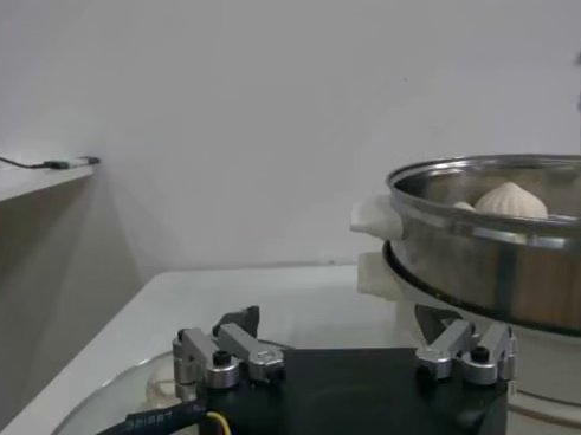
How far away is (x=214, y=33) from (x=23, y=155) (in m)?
0.408

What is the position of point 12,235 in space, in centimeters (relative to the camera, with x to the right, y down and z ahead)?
(-52.3, 3.5, 76.6)

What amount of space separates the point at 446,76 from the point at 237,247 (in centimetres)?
47.2

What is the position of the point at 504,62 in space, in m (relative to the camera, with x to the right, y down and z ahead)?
(0.346, -0.251, 0.602)

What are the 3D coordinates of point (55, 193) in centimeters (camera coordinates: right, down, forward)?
(-42.7, -4.4, 73.5)

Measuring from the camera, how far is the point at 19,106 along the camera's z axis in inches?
27.50

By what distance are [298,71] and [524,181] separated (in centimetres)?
38.4

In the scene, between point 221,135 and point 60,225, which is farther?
point 60,225

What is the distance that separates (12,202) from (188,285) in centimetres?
36.6

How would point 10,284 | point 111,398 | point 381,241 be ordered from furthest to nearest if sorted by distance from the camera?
point 10,284, point 381,241, point 111,398

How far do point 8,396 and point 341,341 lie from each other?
0.812 meters

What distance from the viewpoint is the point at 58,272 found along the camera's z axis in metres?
0.782

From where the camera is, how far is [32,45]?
66.7 cm

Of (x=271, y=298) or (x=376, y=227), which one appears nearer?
(x=376, y=227)

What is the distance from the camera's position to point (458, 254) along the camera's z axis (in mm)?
263

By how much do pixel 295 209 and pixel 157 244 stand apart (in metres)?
0.269

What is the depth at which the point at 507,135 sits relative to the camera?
635 millimetres

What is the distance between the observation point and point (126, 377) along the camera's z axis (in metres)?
0.462

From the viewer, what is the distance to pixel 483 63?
60.6 centimetres

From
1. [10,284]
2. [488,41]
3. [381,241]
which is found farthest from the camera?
[10,284]

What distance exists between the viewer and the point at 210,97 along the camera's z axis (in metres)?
0.665

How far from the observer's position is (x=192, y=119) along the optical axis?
67.9 centimetres
